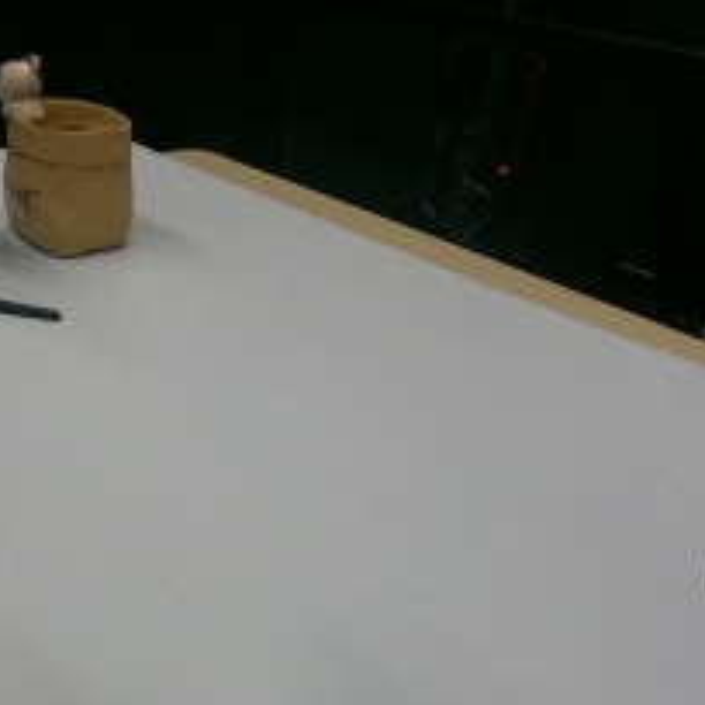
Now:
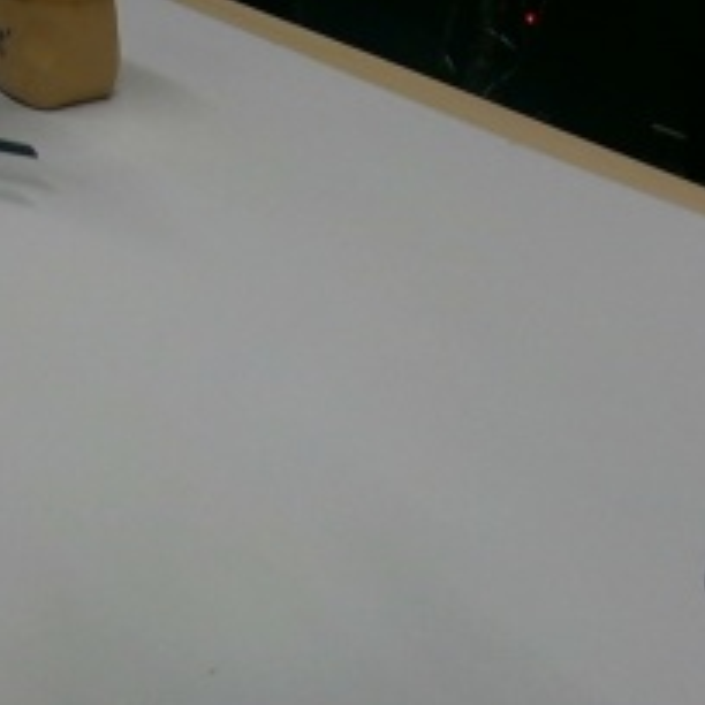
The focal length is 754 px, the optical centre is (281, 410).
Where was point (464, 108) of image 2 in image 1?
[444, 256]
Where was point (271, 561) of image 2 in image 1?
[275, 672]
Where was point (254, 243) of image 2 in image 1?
[255, 378]
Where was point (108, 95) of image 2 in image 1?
[122, 245]
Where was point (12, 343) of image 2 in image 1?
[33, 469]
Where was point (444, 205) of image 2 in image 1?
[427, 344]
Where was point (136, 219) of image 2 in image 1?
[147, 356]
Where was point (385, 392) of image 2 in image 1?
[378, 514]
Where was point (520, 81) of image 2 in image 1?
[495, 226]
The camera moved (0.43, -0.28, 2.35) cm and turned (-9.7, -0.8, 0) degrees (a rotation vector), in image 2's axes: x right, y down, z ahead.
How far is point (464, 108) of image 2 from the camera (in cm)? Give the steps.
Match in image 1: (444, 256)
Lens distortion: small
Corrected for the turn = (444, 256) rotated by (9.7, 0.8, 0) degrees = (464, 116)
Shift in y = 116 - 108 = 8 px, too small to triangulate
Depth ~ 51.9 cm
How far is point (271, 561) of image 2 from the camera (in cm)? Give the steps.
Match in image 1: (275, 672)
Lens distortion: small
Corrected for the turn = (275, 672) rotated by (9.7, 0.8, 0) degrees = (286, 536)
Shift in y = 536 - 561 = -25 px
Pixels from centre = 536 - 410 = 126 px
Depth = (focal length * move down - pixels from centre * move ahead) / shift = (754 * (-0.28) - 126 * 2.35) / (-25) = (-211.12 - 296.1) / (-25) = -507.22 / (-25) = 20.3 cm
